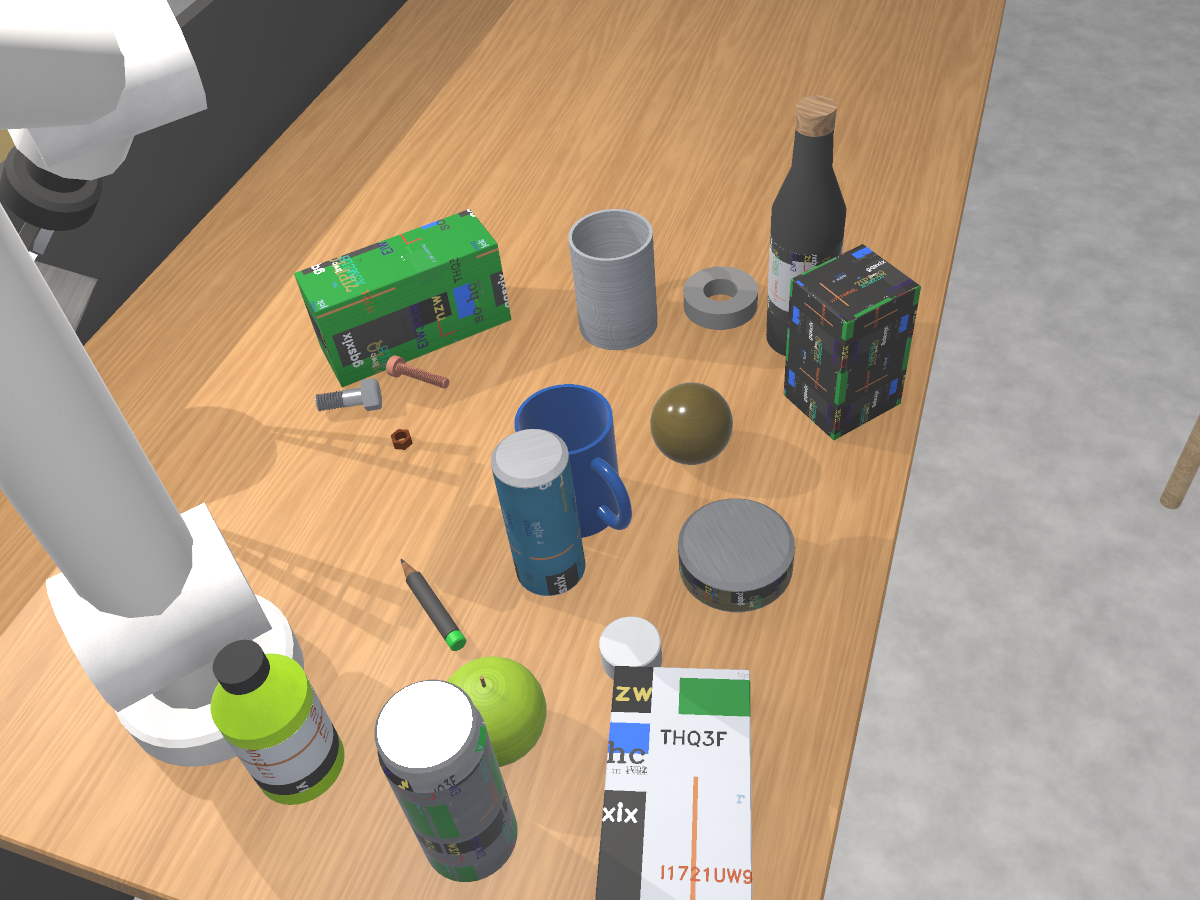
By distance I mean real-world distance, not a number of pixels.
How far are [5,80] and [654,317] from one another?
1.894 feet

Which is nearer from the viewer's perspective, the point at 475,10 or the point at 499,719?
the point at 499,719

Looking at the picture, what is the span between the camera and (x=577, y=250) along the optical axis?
3.052ft

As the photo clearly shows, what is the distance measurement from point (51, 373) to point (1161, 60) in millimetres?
2500

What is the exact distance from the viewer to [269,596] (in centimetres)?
83.7

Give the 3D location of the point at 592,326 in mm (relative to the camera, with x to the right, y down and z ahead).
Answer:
(-7, -112, 982)

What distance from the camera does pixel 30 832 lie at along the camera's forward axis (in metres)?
0.72

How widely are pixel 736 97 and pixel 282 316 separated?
584mm

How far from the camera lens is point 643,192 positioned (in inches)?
45.50

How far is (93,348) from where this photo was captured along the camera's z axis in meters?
1.06

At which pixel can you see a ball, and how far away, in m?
(691, 423), 0.844 m

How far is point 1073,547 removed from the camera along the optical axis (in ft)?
5.04

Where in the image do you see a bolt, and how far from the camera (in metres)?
[401,368], 0.981 metres

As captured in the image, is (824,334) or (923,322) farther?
(923,322)

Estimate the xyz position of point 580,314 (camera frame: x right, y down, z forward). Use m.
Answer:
(-0.018, -0.123, 0.988)

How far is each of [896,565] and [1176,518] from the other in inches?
16.16

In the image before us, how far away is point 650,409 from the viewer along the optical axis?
0.94 m

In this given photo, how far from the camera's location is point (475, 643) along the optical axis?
0.79 meters
